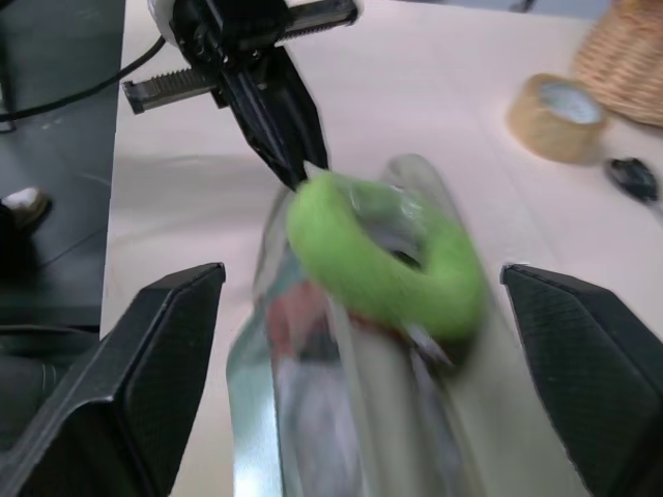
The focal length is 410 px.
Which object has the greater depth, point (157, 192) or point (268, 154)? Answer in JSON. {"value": "point (157, 192)"}
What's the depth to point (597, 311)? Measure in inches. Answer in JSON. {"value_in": 2.8}
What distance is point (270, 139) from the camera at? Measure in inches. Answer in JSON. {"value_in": 6.6}
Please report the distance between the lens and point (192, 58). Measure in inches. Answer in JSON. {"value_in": 7.5}
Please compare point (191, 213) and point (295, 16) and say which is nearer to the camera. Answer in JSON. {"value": "point (295, 16)"}
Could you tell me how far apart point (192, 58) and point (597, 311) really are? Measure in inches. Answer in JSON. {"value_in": 7.6}
